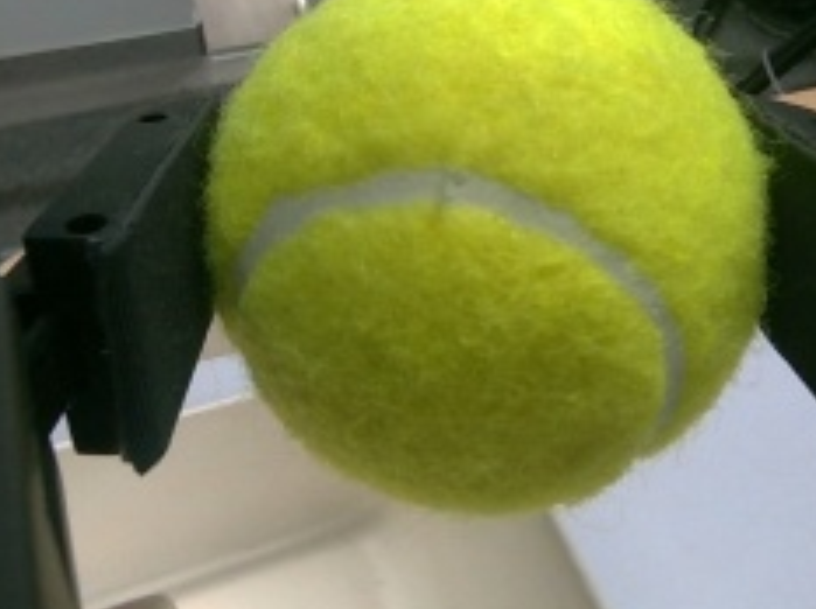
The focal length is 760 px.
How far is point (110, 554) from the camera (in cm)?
27.4
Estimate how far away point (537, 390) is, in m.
0.080
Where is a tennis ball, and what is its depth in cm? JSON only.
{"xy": [485, 208], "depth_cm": 7.6}
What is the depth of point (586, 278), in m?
0.077
